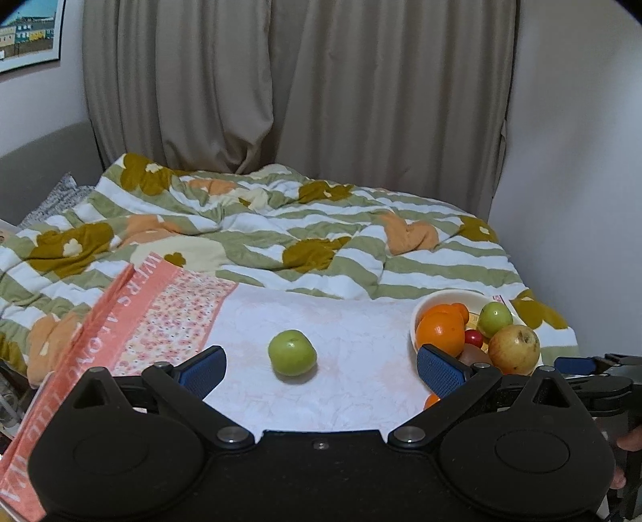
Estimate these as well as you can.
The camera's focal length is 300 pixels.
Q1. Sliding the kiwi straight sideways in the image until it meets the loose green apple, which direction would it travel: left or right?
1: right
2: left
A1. 2: left

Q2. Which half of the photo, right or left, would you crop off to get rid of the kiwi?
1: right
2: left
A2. 1: right

